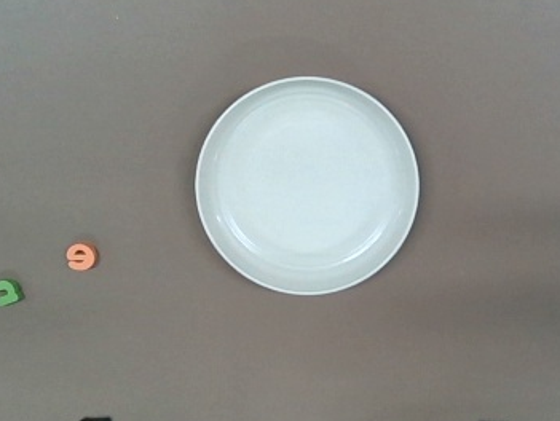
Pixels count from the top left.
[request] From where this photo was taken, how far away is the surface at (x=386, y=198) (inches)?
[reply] 22.2 in
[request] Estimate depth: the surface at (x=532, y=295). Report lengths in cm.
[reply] 58.6 cm
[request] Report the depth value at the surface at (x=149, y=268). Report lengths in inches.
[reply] 23.7 in
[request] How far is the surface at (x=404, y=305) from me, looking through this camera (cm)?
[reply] 59.6 cm
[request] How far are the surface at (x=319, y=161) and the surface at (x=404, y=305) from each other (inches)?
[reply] 6.5 in
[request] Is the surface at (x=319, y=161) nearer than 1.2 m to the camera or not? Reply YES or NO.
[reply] YES
